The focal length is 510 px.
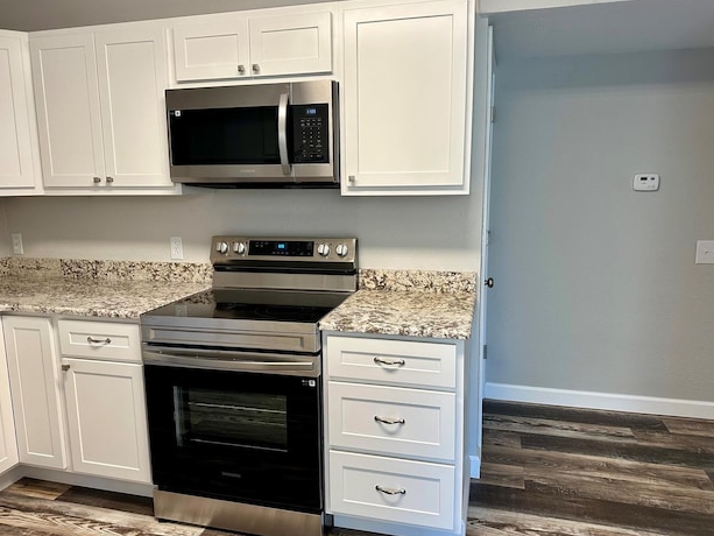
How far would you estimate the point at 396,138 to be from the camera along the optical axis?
6.63 feet

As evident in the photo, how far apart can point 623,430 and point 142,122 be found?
2.98 meters

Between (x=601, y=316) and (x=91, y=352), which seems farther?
(x=601, y=316)

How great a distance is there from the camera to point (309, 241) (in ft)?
7.87

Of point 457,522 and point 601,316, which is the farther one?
point 601,316

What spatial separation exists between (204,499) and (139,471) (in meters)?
0.32

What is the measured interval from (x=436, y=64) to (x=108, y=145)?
1515 millimetres

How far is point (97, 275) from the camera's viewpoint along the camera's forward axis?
2.78 metres

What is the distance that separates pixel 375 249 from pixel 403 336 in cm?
69

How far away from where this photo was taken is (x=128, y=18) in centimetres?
259

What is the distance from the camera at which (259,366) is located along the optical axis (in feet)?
6.24

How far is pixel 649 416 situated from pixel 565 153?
5.37 ft

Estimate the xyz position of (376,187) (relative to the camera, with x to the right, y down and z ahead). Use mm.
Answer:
(82, -335, 2090)

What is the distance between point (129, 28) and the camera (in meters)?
2.21

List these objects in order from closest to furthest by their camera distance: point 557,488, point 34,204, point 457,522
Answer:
point 457,522 < point 557,488 < point 34,204

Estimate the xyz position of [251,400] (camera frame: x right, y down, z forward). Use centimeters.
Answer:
(-41, 51, 196)

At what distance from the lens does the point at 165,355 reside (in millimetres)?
2006

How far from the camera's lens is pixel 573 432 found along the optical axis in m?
2.84

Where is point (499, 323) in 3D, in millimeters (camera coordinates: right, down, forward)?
(891, 346, 3171)

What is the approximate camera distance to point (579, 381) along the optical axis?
3.12m

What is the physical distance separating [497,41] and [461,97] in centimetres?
77

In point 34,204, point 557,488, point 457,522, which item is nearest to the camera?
point 457,522

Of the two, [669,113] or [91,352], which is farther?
[669,113]
